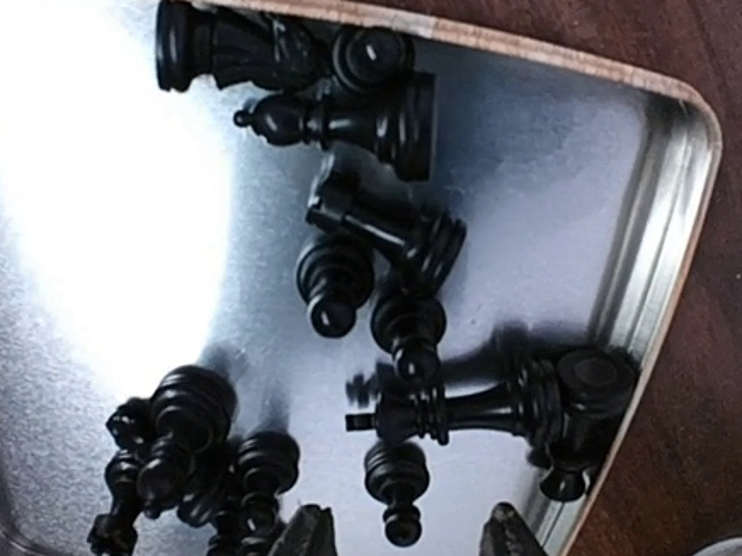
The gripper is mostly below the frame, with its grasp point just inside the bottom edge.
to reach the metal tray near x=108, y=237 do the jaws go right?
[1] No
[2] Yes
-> [1] No
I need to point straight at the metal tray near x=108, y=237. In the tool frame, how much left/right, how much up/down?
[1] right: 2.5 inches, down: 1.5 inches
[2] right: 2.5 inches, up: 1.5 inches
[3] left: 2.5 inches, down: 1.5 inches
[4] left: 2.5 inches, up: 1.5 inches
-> [4] left: 2.5 inches, up: 1.5 inches
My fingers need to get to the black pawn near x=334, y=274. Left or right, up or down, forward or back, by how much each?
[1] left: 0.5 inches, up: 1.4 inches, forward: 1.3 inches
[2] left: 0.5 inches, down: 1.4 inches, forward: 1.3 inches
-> [1] left: 0.5 inches, up: 1.4 inches, forward: 1.3 inches
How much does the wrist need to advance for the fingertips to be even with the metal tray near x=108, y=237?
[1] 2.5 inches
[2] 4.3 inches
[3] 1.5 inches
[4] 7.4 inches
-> [3] 1.5 inches
